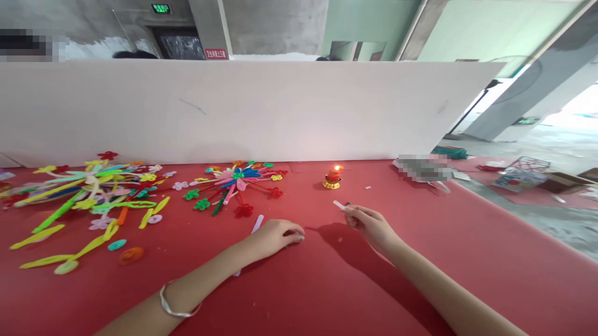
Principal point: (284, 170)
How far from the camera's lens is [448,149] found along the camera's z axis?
6.985 ft

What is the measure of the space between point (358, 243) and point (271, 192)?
0.837ft

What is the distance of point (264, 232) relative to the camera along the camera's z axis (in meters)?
0.269

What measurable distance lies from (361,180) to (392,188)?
3.71 inches

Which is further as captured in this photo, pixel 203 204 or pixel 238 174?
pixel 238 174

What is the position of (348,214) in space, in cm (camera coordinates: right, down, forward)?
(12.9, 11.9, 30.7)

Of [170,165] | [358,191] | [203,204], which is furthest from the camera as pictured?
[170,165]

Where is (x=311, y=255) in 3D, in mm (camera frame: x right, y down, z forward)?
(52, 220, 294)

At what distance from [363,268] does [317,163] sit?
17.18 inches

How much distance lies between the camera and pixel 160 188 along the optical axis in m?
0.477

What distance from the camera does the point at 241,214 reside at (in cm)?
37.8

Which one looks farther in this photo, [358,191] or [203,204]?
[358,191]

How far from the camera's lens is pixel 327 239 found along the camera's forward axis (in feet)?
1.058

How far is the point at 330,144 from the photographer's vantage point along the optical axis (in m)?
0.575

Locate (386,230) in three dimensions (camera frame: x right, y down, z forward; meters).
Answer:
(0.175, 0.137, 0.260)

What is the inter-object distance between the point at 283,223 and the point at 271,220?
0.088ft

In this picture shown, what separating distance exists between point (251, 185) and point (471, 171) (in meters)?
2.764

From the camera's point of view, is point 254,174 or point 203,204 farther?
point 254,174

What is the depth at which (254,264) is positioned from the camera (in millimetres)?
279

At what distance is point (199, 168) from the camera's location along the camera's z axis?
22.58 inches

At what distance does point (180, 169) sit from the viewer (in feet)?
1.856

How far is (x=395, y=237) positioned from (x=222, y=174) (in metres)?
0.492

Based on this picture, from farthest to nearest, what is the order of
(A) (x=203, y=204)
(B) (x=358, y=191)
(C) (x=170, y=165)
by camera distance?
(C) (x=170, y=165) > (B) (x=358, y=191) > (A) (x=203, y=204)
